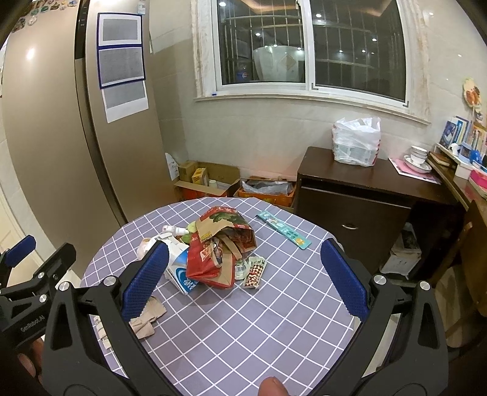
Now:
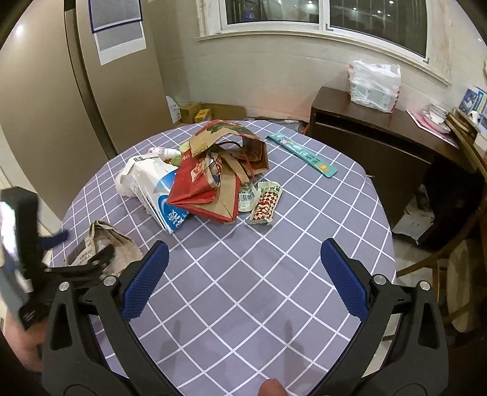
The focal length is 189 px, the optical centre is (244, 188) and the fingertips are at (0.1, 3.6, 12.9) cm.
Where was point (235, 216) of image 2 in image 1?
[232, 283]
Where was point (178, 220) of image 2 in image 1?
[191, 285]
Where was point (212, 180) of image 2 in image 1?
[217, 262]
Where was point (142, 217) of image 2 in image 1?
[161, 280]
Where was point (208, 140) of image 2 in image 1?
[211, 229]
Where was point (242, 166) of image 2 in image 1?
[236, 246]
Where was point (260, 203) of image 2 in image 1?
[250, 273]
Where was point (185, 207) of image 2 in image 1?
[198, 279]
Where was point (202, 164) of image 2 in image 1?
[209, 249]
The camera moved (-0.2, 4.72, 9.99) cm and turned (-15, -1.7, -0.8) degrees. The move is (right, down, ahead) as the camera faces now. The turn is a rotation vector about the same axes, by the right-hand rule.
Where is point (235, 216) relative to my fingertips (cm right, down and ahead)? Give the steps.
Match in image 1: (232, 283)
Lens distortion: too large to triangulate
Depth by eye ≈ 21.4 cm
Right of the camera = (x - centre x) × depth / focal length = (235 - 244) × 21.4 / 189 = -1.0 cm
Down from the camera = (y - centre y) × depth / focal length = (216 - 188) × 21.4 / 189 = 3.2 cm
From the fingertips = (right, down, depth) - fingertips = (-1.0, 3.2, 21.4) - (0.1, 3.6, 12.9) = (-1.1, -0.4, 8.5) cm
Between the fingers? no
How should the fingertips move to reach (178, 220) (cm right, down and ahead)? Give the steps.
Match in image 1: (191, 285)
Lens distortion: too large to triangulate
Depth by eye ≈ 22.5 cm
Right of the camera ≈ -8.3 cm
Down from the camera ≈ 4.1 cm
From the fingertips = (right, down, depth) - fingertips = (-8.3, 4.1, 22.5) - (0.1, 3.6, 12.9) = (-8.4, 0.5, 9.6) cm
Between the fingers? no
